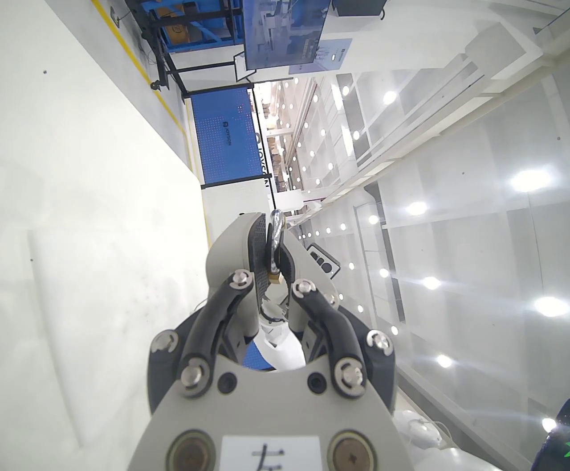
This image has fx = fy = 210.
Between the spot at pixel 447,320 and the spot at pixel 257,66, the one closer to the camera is the spot at pixel 257,66.
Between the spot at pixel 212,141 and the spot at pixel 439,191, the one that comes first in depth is the spot at pixel 212,141.
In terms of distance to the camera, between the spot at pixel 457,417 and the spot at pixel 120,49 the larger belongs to the spot at pixel 457,417.
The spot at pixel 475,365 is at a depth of five hundred forty-eight centimetres.
